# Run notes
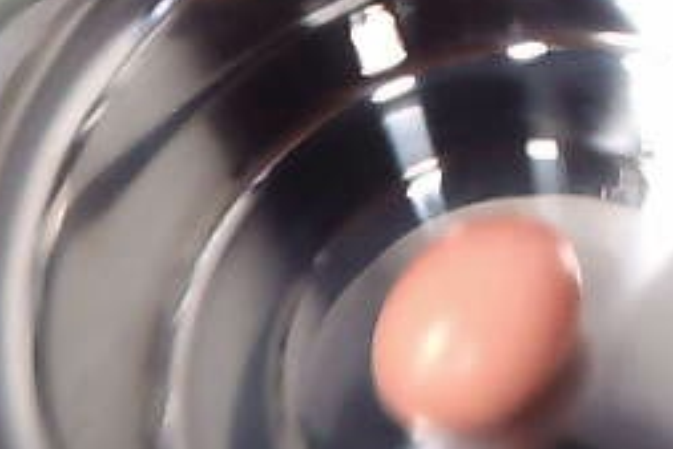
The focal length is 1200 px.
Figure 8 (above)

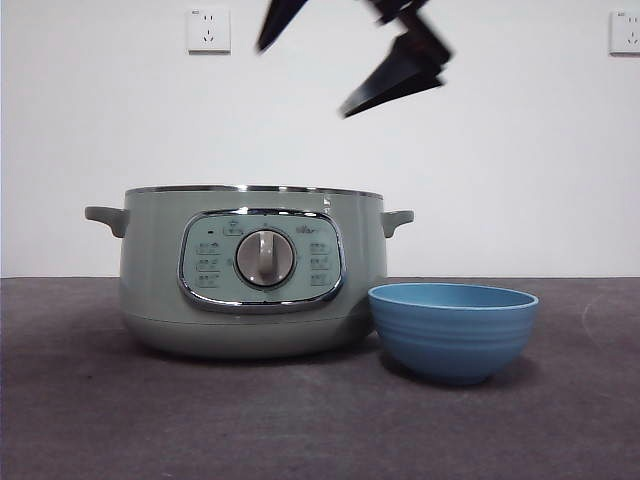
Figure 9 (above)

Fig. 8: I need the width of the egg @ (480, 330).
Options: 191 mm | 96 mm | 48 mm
48 mm
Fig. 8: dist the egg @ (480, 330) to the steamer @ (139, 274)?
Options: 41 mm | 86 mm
86 mm
